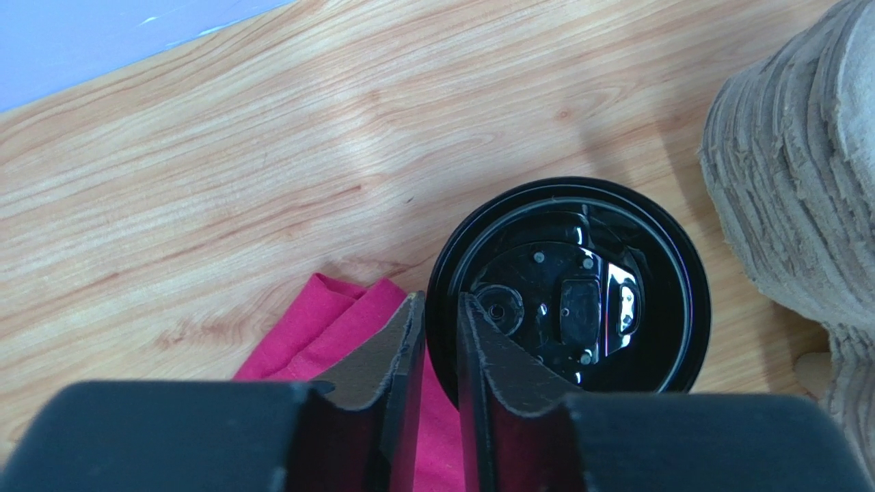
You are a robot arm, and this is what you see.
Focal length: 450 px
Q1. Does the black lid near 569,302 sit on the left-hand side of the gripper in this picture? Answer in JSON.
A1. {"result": false}

